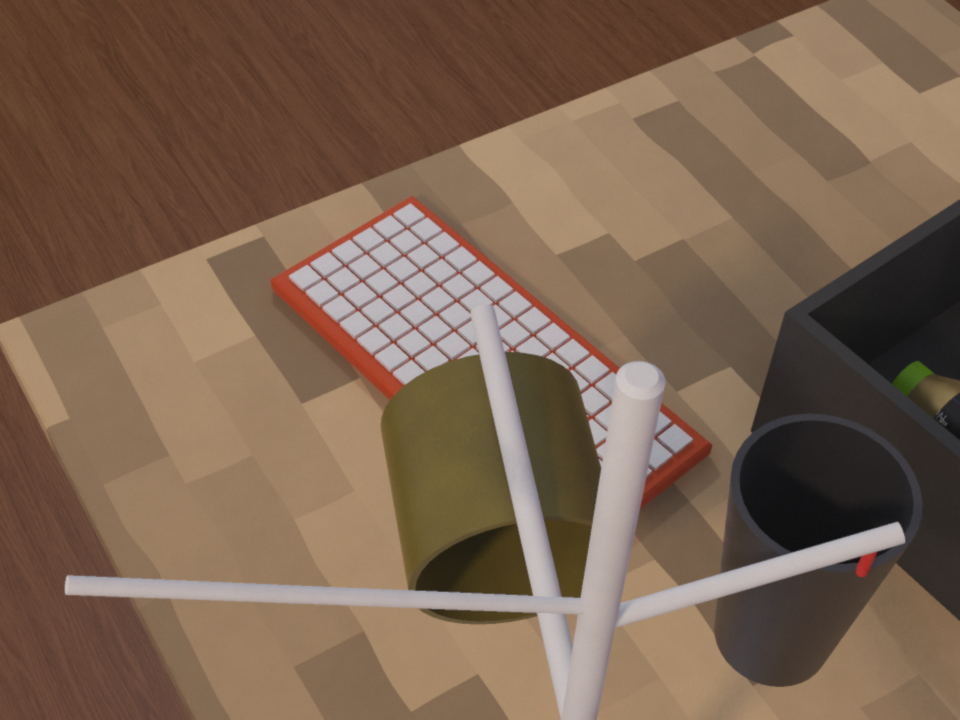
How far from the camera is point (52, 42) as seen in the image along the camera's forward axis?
213.1 cm

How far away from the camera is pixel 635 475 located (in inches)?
15.13

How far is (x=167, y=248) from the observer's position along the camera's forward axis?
6.137 feet

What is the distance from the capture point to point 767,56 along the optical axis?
1.195 metres

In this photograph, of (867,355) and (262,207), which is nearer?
(867,355)

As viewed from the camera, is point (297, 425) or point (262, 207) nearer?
point (297, 425)

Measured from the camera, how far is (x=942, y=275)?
3.161 ft

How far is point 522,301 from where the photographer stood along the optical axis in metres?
0.992

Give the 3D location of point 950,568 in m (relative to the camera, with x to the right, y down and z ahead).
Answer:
(0.277, 0.123, 0.843)

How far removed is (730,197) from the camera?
1087 mm

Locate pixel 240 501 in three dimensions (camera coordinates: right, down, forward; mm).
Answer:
(-151, 89, 901)

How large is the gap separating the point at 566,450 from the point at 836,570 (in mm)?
151

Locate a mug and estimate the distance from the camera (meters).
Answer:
(473, 484), 0.574 meters

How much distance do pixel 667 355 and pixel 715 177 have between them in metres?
0.186

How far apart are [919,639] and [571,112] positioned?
1.652 ft

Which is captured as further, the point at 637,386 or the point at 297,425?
the point at 297,425

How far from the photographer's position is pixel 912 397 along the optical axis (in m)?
0.927

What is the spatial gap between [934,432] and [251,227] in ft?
1.679
